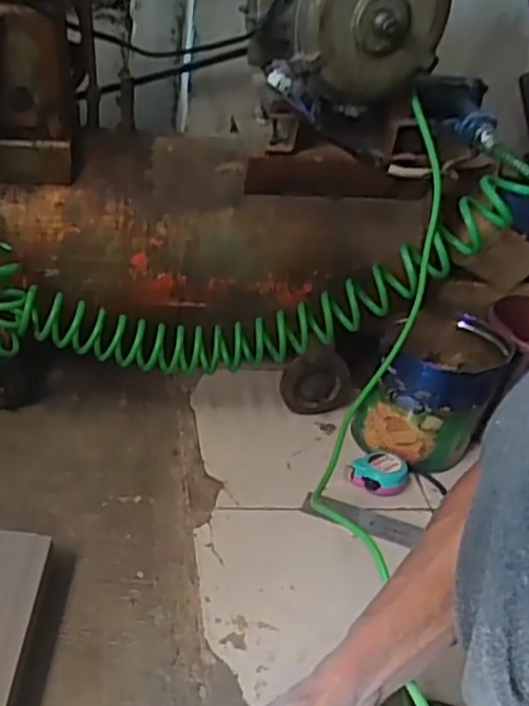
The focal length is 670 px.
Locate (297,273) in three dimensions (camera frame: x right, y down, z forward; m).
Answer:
(0.034, -0.087, 0.851)

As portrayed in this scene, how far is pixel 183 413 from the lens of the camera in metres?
0.920

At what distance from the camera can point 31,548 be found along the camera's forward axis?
624mm

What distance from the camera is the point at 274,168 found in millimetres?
827

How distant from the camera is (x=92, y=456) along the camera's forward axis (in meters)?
0.821

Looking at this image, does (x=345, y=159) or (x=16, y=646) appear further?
(x=345, y=159)

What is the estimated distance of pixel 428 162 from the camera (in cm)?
84.7

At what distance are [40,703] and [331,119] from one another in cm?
66.8

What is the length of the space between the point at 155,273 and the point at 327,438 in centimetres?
31.3

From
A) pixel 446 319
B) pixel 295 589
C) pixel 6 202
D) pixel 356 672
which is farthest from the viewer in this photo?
pixel 446 319

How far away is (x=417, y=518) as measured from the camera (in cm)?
81.1

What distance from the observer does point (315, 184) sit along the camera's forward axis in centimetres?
84.6

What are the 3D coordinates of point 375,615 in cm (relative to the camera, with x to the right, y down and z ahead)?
(7.3, 17.1, 42.5)

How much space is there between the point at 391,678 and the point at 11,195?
641 millimetres

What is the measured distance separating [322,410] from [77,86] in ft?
1.683

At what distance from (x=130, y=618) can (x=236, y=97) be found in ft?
2.325

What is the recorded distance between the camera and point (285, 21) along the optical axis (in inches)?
30.67

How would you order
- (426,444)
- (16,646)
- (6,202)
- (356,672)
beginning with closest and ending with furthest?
(356,672) < (16,646) < (6,202) < (426,444)

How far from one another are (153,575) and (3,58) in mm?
556

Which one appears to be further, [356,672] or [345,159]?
[345,159]

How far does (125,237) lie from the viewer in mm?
786

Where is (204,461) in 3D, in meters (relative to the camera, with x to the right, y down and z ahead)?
(-0.076, 0.138, 0.843)

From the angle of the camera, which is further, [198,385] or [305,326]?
[198,385]
